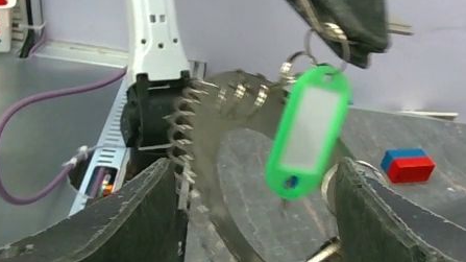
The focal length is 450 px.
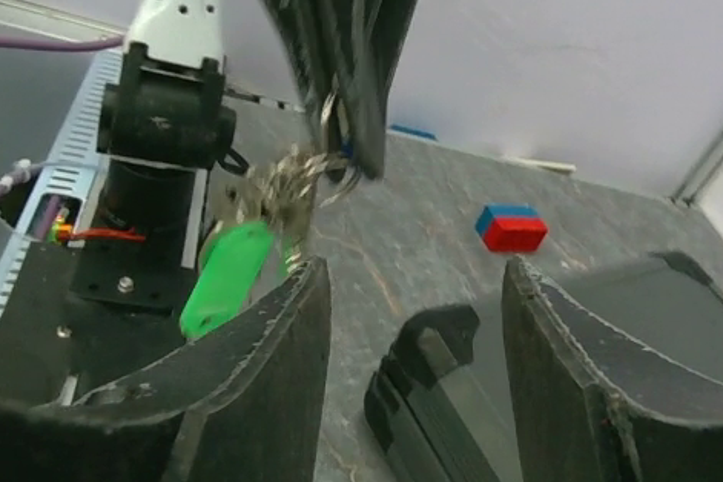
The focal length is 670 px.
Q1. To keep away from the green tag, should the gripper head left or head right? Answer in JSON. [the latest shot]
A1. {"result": "right"}

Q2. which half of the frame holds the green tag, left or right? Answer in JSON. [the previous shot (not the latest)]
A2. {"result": "right"}

